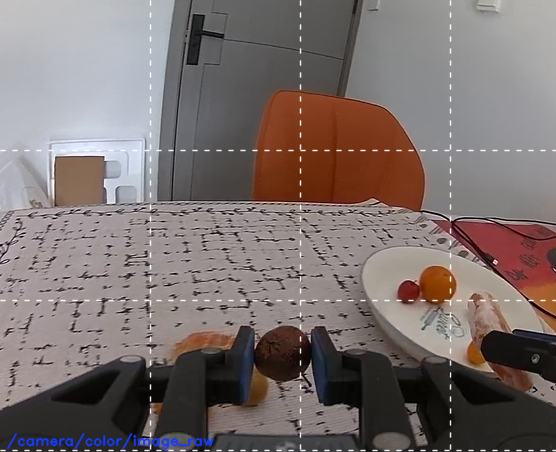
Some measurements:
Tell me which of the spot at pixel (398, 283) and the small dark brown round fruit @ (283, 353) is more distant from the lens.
the spot at pixel (398, 283)

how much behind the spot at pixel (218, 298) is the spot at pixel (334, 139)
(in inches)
21.1 in

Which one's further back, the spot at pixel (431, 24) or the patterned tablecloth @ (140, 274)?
the spot at pixel (431, 24)

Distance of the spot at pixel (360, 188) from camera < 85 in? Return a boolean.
true

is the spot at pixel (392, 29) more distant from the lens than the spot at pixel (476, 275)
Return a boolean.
true

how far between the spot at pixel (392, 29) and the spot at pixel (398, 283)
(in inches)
54.4 in

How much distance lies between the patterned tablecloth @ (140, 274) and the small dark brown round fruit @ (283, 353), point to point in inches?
10.0 in

